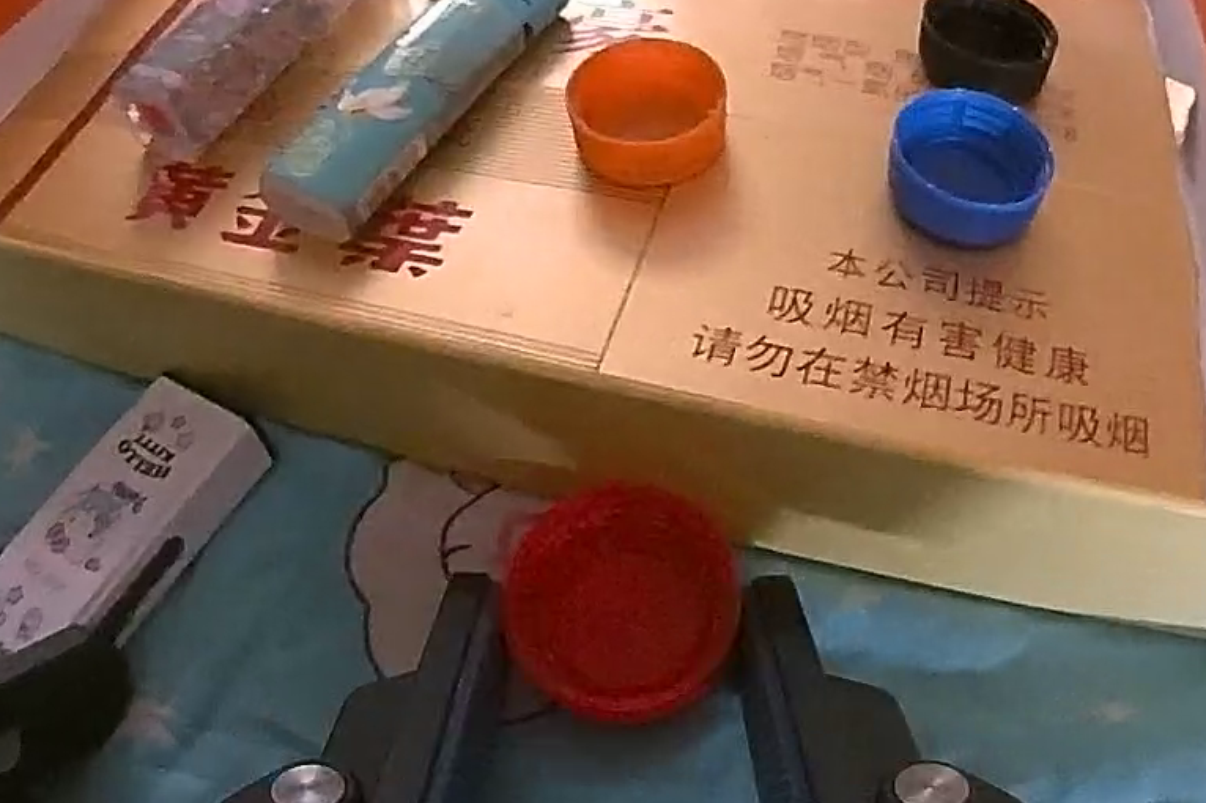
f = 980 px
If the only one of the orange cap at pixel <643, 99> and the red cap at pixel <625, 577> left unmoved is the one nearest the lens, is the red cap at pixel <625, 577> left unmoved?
yes
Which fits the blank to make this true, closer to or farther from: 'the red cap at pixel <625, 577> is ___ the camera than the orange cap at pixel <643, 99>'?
closer to
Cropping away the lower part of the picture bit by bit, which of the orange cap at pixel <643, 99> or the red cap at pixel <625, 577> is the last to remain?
the orange cap
